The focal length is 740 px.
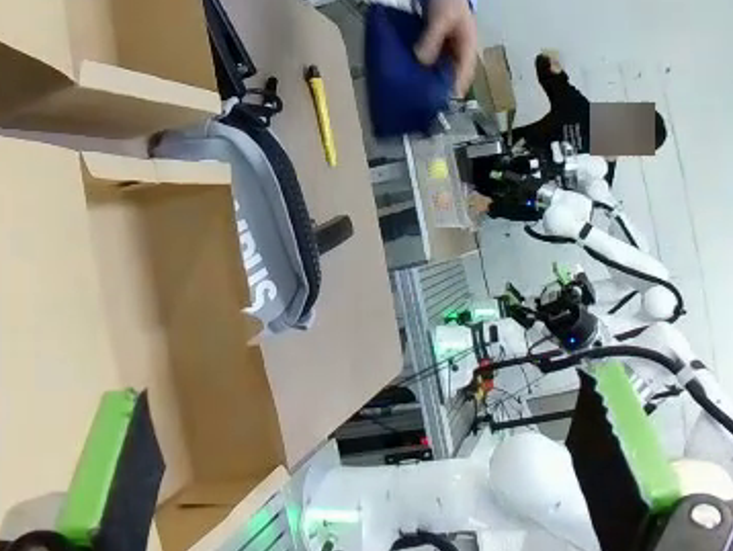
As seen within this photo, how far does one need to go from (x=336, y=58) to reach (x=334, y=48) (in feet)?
0.057

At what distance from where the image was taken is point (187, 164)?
19.33 inches

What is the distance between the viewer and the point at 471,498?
1011 millimetres

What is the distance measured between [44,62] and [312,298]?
1.359ft

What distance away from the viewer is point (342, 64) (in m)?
1.188

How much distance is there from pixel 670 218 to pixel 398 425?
8.926ft

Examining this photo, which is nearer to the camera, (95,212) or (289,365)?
(95,212)

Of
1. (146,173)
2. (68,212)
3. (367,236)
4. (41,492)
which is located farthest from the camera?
(367,236)

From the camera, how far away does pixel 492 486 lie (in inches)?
39.31

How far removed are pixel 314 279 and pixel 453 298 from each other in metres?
1.982

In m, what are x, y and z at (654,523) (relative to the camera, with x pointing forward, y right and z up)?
(0.102, 0.043, -0.038)

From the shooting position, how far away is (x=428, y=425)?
7.214 feet

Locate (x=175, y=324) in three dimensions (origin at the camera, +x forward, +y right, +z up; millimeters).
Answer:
(568, -149, -40)

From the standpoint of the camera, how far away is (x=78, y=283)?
0.339 m

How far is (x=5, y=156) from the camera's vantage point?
0.970ft

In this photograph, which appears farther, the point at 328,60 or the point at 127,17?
the point at 328,60

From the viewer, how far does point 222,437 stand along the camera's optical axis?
56.3 centimetres

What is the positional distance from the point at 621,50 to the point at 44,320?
4.485 metres

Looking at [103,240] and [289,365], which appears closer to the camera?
[103,240]

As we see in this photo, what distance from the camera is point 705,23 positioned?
4.056 m

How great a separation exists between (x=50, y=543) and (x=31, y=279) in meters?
0.234

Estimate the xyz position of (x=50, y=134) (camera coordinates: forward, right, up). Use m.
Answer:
(0.465, -0.214, 0.093)

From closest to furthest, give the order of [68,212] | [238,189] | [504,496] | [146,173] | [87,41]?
[68,212] → [146,173] → [87,41] → [238,189] → [504,496]
